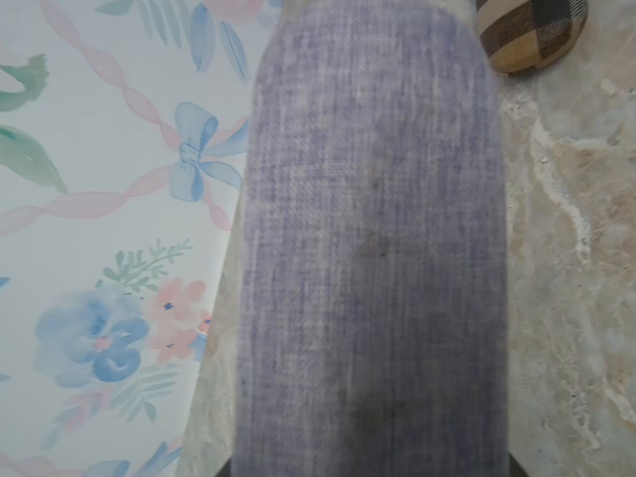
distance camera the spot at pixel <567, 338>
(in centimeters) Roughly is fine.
16 centimeters.
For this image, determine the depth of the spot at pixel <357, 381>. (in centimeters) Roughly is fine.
6 centimeters.
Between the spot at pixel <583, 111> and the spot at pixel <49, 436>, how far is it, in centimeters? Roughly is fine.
75 centimeters.
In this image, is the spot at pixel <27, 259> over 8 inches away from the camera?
Yes.
